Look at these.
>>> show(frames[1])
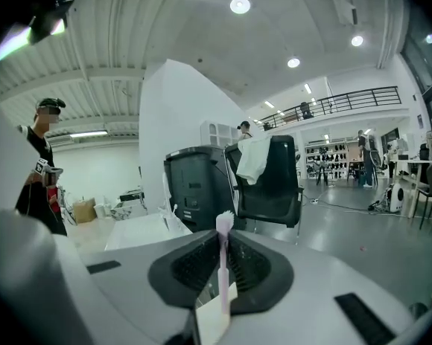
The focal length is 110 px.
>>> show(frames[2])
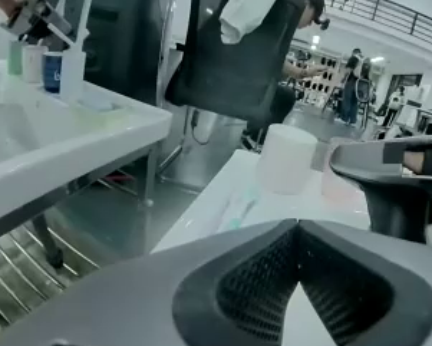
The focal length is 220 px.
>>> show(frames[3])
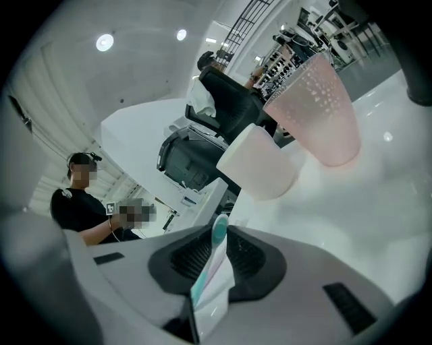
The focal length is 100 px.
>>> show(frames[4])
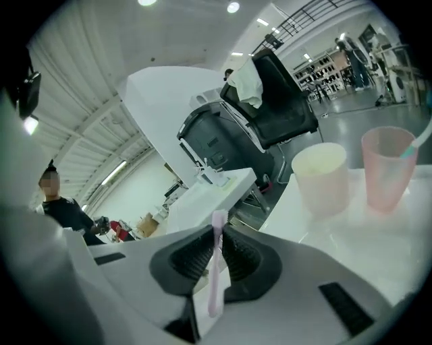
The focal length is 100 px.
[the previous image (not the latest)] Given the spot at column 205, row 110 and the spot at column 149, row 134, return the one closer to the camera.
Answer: The spot at column 205, row 110
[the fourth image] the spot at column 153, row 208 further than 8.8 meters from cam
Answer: Nope
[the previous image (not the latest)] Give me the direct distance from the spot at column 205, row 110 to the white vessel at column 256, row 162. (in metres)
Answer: 0.58 meters
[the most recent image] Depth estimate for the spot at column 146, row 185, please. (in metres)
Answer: 3.55 meters
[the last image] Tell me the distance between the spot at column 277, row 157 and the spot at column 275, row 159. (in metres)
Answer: 0.04 meters
